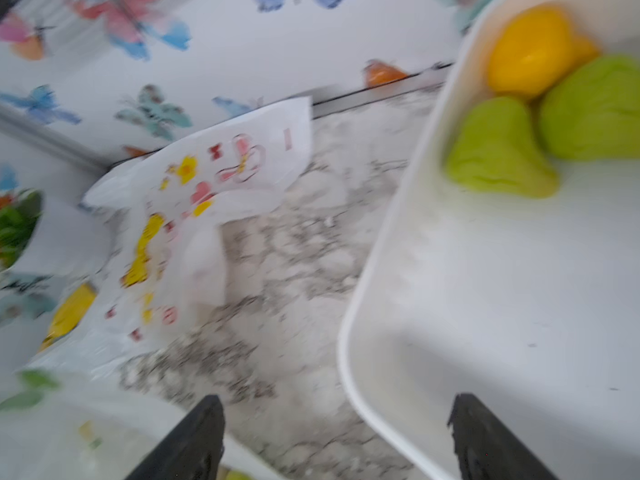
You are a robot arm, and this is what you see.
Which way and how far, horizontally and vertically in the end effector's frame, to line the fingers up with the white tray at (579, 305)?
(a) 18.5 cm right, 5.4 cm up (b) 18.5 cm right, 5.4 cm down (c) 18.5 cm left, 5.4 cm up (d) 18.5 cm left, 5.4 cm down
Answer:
b
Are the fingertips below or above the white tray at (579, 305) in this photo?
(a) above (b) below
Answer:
b
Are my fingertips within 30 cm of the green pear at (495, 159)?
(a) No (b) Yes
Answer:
b
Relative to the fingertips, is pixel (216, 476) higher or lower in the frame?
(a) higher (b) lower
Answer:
b
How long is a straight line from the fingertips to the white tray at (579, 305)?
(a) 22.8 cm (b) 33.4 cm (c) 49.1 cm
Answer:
a
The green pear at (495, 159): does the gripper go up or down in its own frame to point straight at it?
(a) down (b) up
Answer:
b
